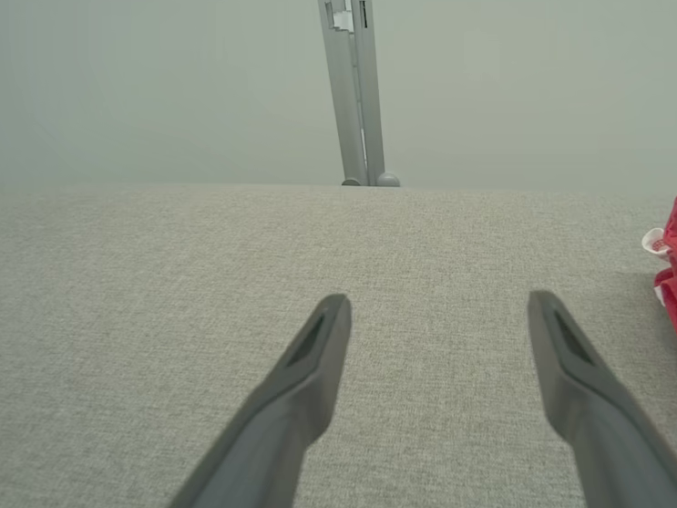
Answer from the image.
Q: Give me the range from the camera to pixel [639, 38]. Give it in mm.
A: 574
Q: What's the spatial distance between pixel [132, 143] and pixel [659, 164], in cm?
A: 90.0
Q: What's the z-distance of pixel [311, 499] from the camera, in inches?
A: 7.3
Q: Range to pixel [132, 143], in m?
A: 0.878
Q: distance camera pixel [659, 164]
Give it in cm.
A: 64.7
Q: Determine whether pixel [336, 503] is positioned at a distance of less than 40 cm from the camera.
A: Yes.
